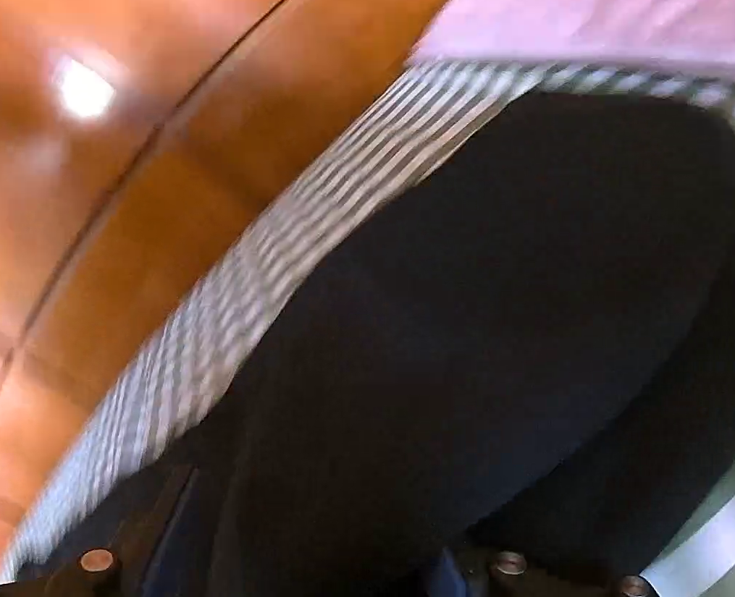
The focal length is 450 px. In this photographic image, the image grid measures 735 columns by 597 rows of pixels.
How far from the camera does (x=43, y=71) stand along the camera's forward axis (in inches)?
15.03

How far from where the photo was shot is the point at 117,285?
1.741 feet

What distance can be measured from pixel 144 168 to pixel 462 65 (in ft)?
1.246

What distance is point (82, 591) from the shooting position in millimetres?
53

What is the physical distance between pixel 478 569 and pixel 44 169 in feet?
1.941

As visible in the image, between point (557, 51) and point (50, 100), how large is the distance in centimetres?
52.5

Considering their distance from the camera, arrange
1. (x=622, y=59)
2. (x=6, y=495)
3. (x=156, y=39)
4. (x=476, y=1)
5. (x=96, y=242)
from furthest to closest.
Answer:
(x=6, y=495)
(x=96, y=242)
(x=156, y=39)
(x=476, y=1)
(x=622, y=59)

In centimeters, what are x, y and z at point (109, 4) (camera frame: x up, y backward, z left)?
(36.4, -38.1, 27.9)

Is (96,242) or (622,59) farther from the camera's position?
(96,242)

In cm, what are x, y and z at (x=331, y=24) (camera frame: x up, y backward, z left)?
(34.5, -48.7, 3.1)

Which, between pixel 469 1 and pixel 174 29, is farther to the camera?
pixel 174 29

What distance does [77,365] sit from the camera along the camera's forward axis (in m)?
0.552

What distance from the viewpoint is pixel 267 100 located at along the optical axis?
503mm

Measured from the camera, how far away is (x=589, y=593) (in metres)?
0.064

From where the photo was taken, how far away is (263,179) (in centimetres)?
54.5

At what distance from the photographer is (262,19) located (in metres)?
0.458

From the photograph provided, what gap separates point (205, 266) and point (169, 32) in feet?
1.026

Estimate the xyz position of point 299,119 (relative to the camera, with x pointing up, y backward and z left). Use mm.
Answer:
(227, -526, 78)

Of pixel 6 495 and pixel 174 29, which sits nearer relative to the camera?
pixel 174 29

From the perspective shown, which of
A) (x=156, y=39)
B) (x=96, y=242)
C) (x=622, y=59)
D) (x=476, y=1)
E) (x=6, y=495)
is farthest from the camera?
(x=6, y=495)

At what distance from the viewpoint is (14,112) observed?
386mm

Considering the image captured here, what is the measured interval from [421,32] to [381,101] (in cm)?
16.0

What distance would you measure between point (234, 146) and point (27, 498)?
2.453 ft
